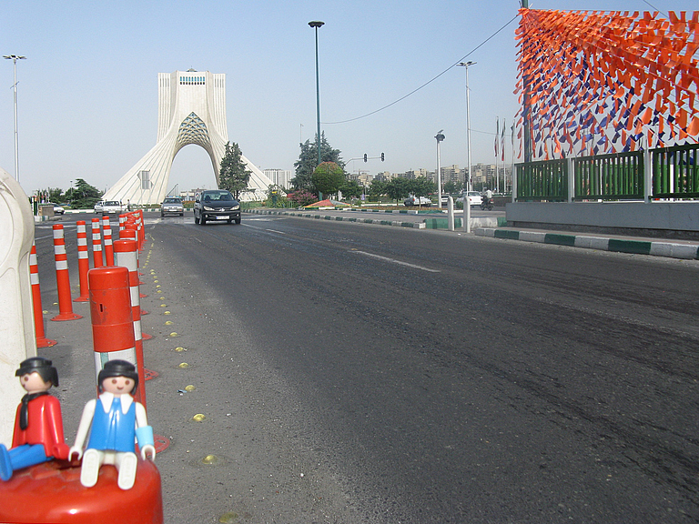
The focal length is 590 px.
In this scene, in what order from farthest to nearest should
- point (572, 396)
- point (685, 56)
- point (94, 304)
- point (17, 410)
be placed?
point (685, 56), point (572, 396), point (94, 304), point (17, 410)

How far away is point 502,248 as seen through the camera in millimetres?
12487

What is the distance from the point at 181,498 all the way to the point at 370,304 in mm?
4109

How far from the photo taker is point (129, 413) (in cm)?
181

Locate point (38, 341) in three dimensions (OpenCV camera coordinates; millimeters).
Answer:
(-2707, 694, 5177)

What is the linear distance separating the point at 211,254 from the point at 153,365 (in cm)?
860

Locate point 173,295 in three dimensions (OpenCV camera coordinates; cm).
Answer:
(-228, 43, 769)

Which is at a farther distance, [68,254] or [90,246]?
[90,246]

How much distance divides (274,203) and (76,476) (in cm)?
5913

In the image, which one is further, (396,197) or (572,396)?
(396,197)

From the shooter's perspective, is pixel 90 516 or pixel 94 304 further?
pixel 94 304

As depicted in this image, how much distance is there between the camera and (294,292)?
743 cm

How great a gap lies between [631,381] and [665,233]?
31.6 ft

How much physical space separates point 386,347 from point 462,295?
2.38m

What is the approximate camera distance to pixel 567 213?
14700 mm

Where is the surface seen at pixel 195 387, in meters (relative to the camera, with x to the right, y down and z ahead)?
(-1.02, 0.83, 3.93)

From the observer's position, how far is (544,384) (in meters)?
3.69

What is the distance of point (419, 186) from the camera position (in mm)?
79328

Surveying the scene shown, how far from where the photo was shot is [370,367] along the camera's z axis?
13.8 ft

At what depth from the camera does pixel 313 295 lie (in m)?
7.18

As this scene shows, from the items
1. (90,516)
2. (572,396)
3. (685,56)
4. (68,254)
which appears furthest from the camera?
(68,254)

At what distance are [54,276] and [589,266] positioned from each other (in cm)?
890

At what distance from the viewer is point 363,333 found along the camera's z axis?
5.18 m
